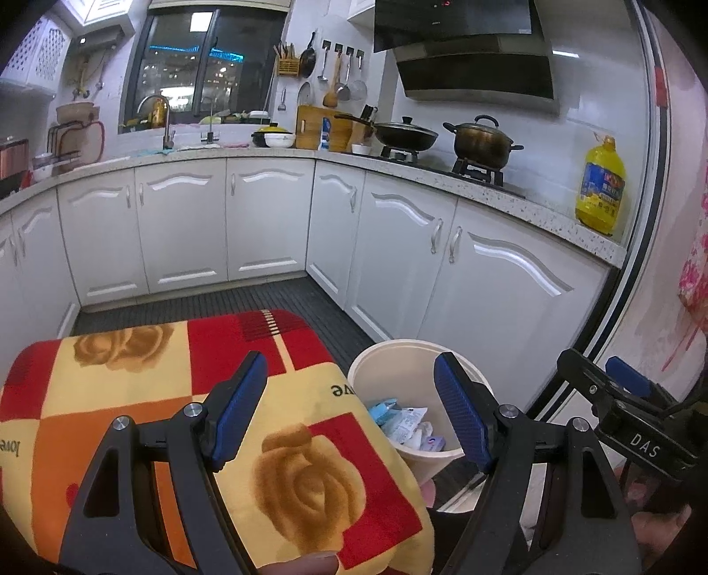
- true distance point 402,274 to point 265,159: 874 mm.
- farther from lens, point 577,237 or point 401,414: Point 401,414.
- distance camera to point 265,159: 1184 mm.
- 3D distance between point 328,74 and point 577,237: 1666 mm.
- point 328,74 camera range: 1321 mm.
